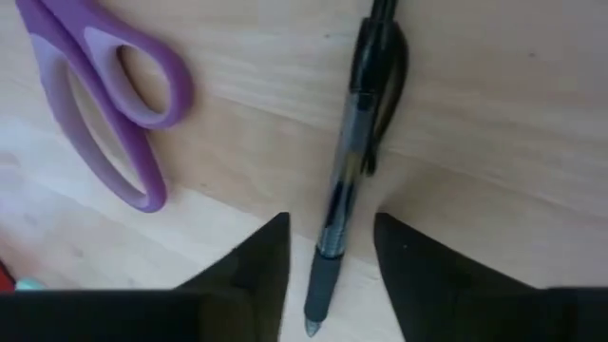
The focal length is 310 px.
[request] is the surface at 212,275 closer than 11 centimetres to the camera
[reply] Yes.
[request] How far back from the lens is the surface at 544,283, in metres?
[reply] Around 0.080 metres.
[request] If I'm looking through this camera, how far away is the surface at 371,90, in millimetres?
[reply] Around 72 millimetres.
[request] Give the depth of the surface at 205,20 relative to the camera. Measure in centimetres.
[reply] Around 8.5 centimetres.
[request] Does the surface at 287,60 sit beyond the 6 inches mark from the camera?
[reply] No.
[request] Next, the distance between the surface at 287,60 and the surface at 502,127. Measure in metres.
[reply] Around 0.054 metres.
